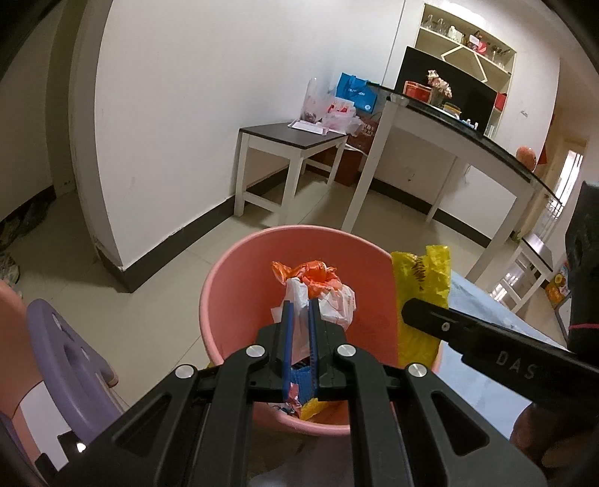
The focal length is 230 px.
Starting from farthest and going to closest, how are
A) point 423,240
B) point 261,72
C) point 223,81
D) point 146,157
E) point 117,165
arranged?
point 423,240
point 261,72
point 223,81
point 146,157
point 117,165

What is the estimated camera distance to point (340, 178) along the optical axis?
5.878ft

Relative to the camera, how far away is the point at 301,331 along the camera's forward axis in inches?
4.76

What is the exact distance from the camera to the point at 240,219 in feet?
3.723

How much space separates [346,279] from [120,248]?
0.678 m

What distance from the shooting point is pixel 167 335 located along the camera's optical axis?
0.595 m

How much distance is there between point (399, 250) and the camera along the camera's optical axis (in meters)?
1.284

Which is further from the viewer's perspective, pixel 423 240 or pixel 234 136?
pixel 423 240

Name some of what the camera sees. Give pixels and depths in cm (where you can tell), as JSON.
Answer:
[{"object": "purple stool", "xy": [63, 355]}, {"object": "pink bin", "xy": [232, 284], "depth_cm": 21.5}, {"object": "yellow plastic bag", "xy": [420, 284], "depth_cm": 14.4}, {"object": "tall counter", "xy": [460, 127], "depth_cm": 47.7}, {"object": "low dark-topped bench", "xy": [288, 138], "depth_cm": 90.0}]

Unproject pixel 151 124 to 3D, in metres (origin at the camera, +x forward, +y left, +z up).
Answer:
(0.483, 0.419, 0.344)

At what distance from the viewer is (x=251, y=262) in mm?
241

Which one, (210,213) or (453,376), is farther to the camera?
(210,213)

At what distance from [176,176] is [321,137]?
2.401 ft

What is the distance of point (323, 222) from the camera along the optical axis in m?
1.313

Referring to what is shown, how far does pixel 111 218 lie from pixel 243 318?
0.560 meters

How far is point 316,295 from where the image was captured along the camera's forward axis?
0.139 meters

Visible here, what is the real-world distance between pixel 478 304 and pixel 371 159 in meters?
0.598

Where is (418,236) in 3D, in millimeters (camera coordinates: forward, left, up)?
(1475, -832, 73)
